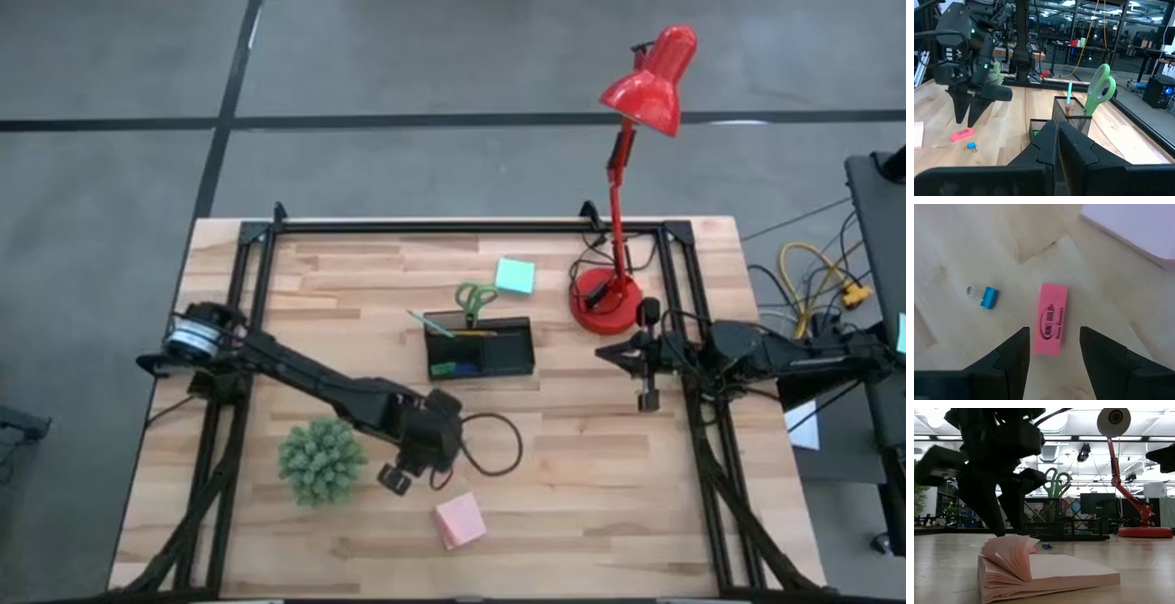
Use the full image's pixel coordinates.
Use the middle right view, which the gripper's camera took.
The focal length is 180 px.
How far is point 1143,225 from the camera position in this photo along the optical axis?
12.3 cm

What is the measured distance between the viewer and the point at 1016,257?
5.46 inches

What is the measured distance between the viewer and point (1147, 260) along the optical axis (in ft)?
0.434

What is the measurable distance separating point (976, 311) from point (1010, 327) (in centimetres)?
3.1

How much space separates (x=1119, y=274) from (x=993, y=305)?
0.324 feet

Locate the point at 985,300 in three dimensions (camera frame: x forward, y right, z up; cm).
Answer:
(13.4, -4.6, 0.1)

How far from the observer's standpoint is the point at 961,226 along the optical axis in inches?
5.58

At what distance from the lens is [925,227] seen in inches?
5.65

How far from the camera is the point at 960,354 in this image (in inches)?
5.53

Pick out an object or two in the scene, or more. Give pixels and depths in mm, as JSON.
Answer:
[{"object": "pink eraser", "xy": [1051, 317], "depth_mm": 133}, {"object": "blue clip", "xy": [986, 297], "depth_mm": 134}]

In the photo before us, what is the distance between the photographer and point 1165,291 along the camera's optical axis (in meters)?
0.131

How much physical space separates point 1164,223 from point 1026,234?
0.097 meters

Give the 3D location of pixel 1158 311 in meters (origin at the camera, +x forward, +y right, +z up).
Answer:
(0.131, 0.084, -0.007)

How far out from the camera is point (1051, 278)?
0.448 ft

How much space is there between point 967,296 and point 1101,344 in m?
0.110
